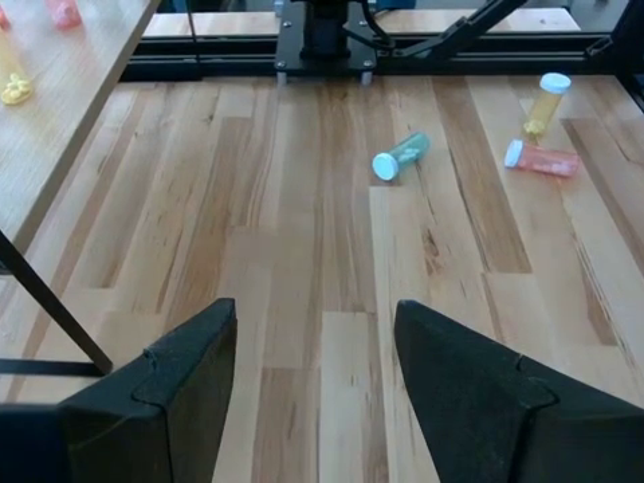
The along-axis distance from the fingertips to the yellow bottle at (546, 103) works out to 0.360 metres.
With respect to the fingers, the yellow bottle at (546, 103) is located on the right.
